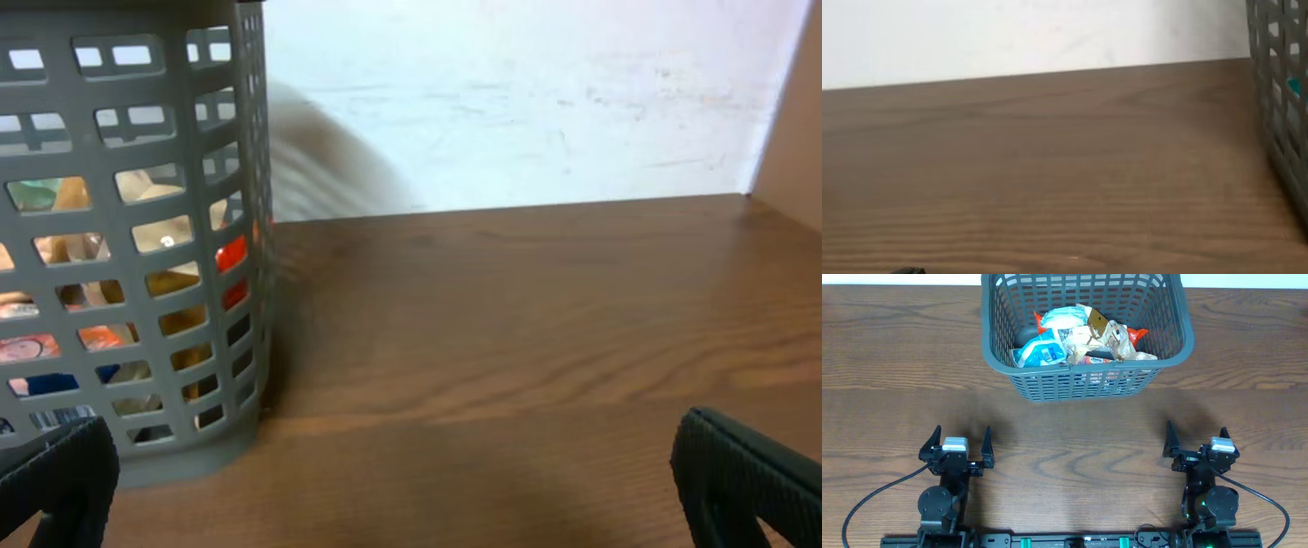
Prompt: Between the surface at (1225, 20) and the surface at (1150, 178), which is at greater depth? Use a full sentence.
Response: From the camera's viewpoint, the farther of the surface at (1225, 20) and the surface at (1150, 178) is the surface at (1225, 20).

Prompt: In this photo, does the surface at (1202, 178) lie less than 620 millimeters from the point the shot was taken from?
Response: yes

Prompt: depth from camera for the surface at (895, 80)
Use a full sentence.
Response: The surface at (895, 80) is at a depth of 704 millimeters.

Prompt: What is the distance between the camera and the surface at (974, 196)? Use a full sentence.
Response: Relative to the camera, the surface at (974, 196) sits at a depth of 429 millimeters.

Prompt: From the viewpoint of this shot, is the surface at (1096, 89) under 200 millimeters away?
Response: no

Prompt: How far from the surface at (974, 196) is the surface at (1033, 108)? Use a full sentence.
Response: From the surface at (1033, 108) to the surface at (974, 196) it is 165 millimeters.

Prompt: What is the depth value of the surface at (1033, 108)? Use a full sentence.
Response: In this image, the depth of the surface at (1033, 108) is roughly 562 millimeters.

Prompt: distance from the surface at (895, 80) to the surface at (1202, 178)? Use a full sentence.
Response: As the crow flies, the surface at (895, 80) to the surface at (1202, 178) is 491 millimeters.

